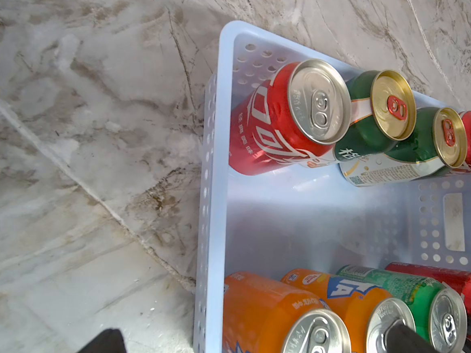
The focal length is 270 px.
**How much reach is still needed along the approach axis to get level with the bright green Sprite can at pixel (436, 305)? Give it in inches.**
3.7 in

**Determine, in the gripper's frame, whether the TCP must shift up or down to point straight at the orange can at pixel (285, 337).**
Down

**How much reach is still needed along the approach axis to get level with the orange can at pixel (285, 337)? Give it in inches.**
1.6 in

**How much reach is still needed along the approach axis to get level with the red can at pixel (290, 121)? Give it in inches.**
4.3 in

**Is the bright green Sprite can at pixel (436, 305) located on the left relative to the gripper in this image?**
No

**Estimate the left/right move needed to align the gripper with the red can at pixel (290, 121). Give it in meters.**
Right 0.023 m

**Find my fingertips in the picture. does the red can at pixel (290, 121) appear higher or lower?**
Higher

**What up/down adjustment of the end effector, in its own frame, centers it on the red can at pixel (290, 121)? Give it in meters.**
Up 0.045 m

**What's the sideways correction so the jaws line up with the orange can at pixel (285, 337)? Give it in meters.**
Right 0.017 m

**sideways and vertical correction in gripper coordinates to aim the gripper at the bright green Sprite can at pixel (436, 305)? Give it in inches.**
Right 5.8 in and down 3.6 in

